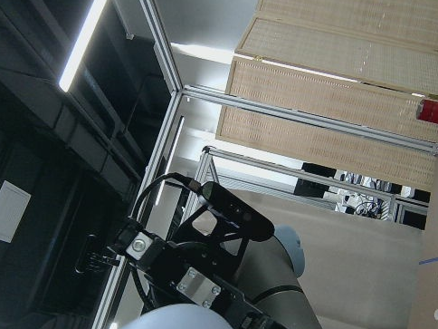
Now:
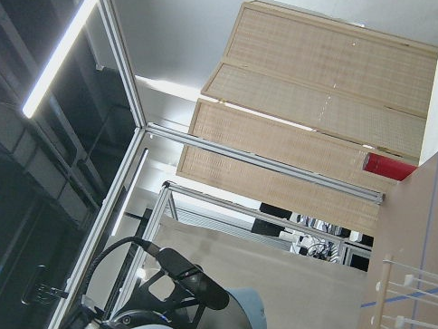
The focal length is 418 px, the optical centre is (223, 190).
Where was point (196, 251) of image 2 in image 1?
hidden
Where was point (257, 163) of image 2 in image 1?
[299, 119]
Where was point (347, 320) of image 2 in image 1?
[401, 278]
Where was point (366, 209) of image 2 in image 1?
[420, 162]
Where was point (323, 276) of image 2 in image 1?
[374, 234]
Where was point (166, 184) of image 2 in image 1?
[206, 149]
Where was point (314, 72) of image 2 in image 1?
[355, 19]
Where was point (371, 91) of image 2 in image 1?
[419, 33]
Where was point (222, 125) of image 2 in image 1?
[260, 83]
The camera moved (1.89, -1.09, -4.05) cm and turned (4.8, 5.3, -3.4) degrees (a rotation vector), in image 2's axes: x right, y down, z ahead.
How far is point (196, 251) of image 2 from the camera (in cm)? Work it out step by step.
In image 1: hidden, so can't triangulate
Depth by eye ≈ 196.5 cm
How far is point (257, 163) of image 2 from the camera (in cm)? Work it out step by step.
In image 1: (299, 119)
Lens distortion: small
Corrected for the turn = (299, 119) rotated by (-4.8, -5.3, 3.4) degrees = (262, 159)
Parallax in x = 262 − 257 = 5 px, too small to triangulate
Depth by eye ≈ 148.1 cm
